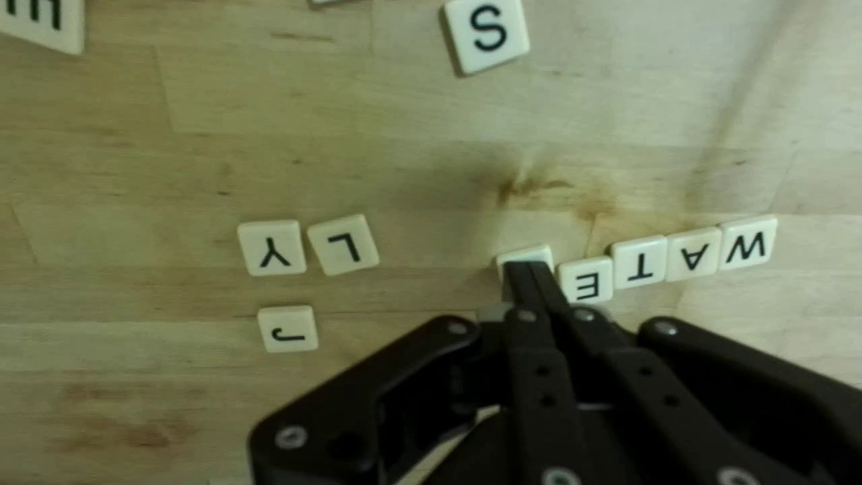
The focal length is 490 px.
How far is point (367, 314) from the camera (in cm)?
18.1
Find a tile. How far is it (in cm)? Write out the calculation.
Location: (342, 241)
Endpoints: (316, 252), (372, 238)
Size in the image = √((372 - 316)² + (252 - 238)²) = 58 px
True size ≈ 1.9 cm
Depth = focal length · true size / size in the image = 490 · 1.9 / 58 = 16.1 cm
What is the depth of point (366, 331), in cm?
18.6
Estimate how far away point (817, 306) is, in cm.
19.7
